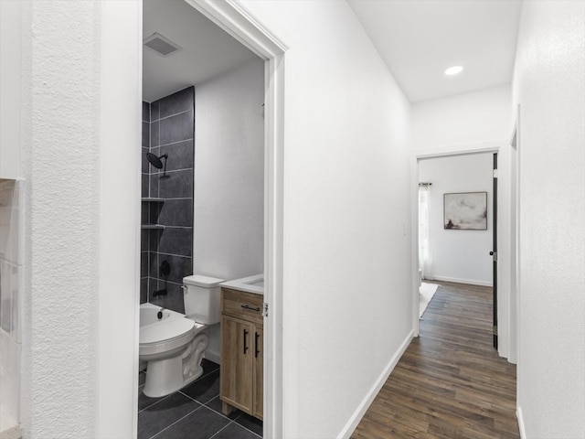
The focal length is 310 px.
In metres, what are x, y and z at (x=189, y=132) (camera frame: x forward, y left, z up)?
(2.97, 0.99, 0.84)

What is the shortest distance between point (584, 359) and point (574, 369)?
108mm

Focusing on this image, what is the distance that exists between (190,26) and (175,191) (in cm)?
151

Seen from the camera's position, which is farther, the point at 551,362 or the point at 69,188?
the point at 551,362

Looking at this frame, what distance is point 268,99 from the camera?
132 centimetres

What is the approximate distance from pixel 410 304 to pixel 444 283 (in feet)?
10.6

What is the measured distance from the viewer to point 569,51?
2.87 ft

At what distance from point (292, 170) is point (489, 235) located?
5950 mm

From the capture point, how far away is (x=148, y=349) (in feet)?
7.07

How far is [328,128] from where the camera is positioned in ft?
5.46

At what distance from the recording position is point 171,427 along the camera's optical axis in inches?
77.2

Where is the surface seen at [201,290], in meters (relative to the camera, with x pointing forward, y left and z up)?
(2.57, 0.76, -0.59)

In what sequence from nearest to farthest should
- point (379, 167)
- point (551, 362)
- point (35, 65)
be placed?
point (35, 65)
point (551, 362)
point (379, 167)

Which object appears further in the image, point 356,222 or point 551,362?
point 356,222

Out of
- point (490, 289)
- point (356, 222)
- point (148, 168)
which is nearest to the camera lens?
point (356, 222)

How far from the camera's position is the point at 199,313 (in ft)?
8.43

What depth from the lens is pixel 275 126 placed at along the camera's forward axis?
1307 millimetres

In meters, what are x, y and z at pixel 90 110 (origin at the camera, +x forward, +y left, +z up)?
(0.68, 0.44, 0.24)

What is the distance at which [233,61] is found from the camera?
2.54 metres

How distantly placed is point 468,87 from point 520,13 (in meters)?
1.15

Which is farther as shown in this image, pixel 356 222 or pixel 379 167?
pixel 379 167

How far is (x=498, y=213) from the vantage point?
3.05 meters

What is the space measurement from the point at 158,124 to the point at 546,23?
312cm
